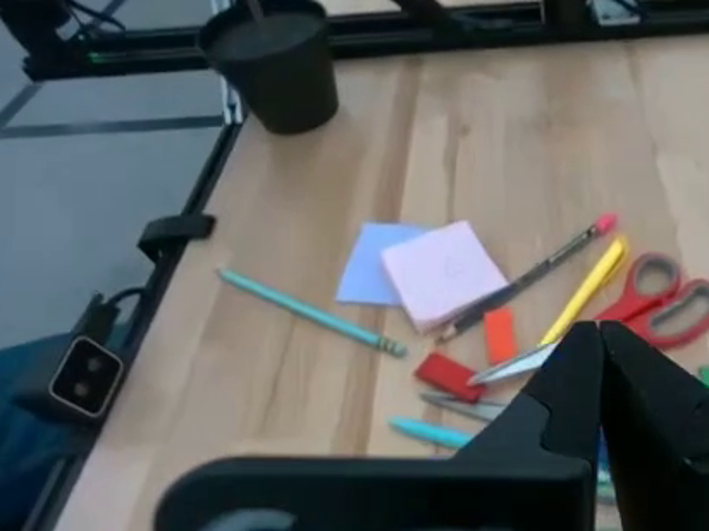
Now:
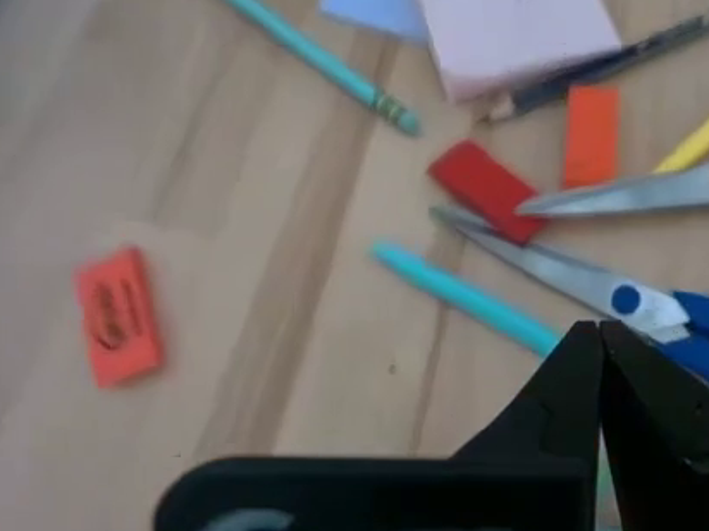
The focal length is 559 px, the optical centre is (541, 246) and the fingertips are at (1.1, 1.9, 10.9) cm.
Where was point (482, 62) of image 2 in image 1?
[435, 309]
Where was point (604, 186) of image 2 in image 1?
[513, 359]
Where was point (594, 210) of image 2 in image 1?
[511, 373]
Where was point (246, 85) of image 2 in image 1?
[302, 350]
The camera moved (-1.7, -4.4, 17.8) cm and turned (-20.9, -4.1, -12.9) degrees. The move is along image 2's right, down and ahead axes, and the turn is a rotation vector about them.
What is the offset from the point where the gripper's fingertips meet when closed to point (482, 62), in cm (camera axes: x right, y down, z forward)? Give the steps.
Match in image 1: (435, 309)
Lens distortion: small
Corrected for the turn = (435, 309) rotated by (20.9, 4.1, 12.9) degrees = (485, 82)
Shift in y = 82 - 62 = 20 px
Pixels from centre = 82 - 246 = -164 px
Depth = (focal length * move down - pixels from centre * move ahead) / shift = (559 * (-4.4) - (-164) * 17.8) / 20 = (-2459.6 - (-2919.2)) / 20 = 459.6 / 20 = 23.0 cm
Right of the camera = (x - centre x) * depth / focal length = (482 - 541) * 23.0 / 559 = -2.4 cm
Down from the camera = (y - centre y) * depth / focal length = (62 - 246) * 23.0 / 559 = -7.6 cm
From the fingertips = (right, down, depth) - fingertips = (-2.4, -7.6, 23.0) - (1.1, 1.9, 10.9) = (-3.5, -9.5, 12.1) cm
Between the fingers? no
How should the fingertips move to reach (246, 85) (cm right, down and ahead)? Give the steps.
Match in image 1: (302, 350)
Lens distortion: small
Corrected for the turn = (302, 350) rotated by (20.9, 4.1, 12.9) degrees = (351, 94)
Shift in x = 351 - 246 = 105 px
Pixels from centre = 351 - 541 = -190 px
Depth = (focal length * move right - pixels from centre * move ahead) / shift = (559 * (-1.7) - (-190) * 17.8) / 105 = (-950.3 - (-3382)) / 105 = 2431.7 / 105 = 23.2 cm
Right of the camera ~ -12.4 cm
Down from the camera ~ -6.8 cm
From the fingertips = (right, down, depth) - fingertips = (-12.4, -6.8, 23.2) - (1.1, 1.9, 10.9) = (-13.5, -8.7, 12.3) cm
Between the fingers? no
